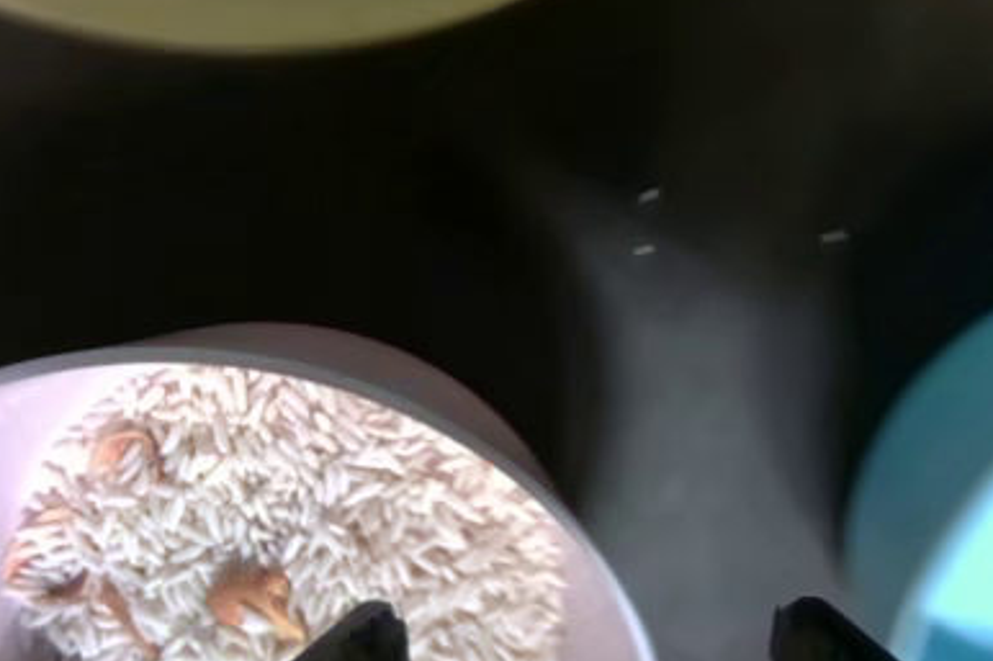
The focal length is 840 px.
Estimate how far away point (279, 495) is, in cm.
13.6
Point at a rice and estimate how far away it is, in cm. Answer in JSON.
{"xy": [294, 479], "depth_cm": 13.6}
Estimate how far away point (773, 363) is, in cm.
14.4
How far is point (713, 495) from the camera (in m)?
0.152
